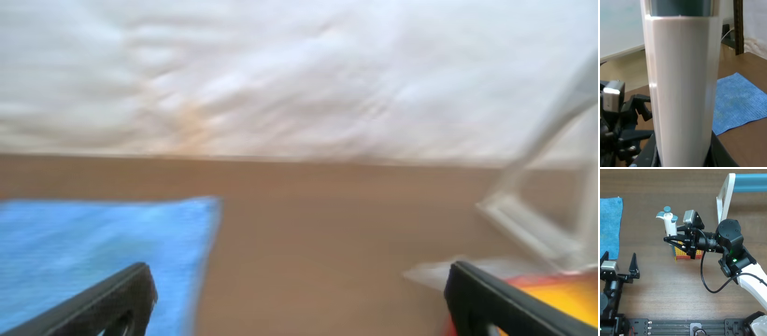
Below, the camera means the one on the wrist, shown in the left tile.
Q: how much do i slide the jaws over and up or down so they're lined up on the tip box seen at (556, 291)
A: 22.9 cm right / 14.4 cm down
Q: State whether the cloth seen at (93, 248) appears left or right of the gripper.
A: Left
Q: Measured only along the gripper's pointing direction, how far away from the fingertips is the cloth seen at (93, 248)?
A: Around 19.0 cm
